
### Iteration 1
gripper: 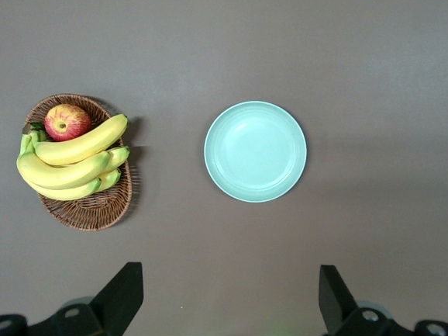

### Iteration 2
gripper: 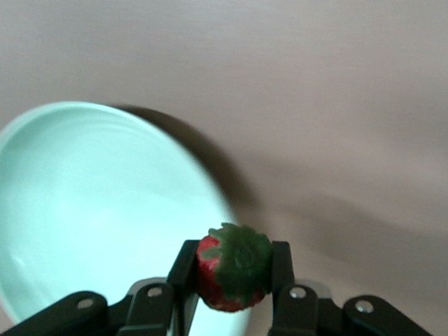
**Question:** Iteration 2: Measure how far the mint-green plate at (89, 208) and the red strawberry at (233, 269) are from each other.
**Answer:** Approximately 16.8 centimetres

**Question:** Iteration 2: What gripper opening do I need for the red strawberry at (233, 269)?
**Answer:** Approximately 2.7 centimetres

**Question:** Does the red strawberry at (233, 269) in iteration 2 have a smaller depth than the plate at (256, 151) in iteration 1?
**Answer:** Yes

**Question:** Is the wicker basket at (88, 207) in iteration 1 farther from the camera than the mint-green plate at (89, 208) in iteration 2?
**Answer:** Yes

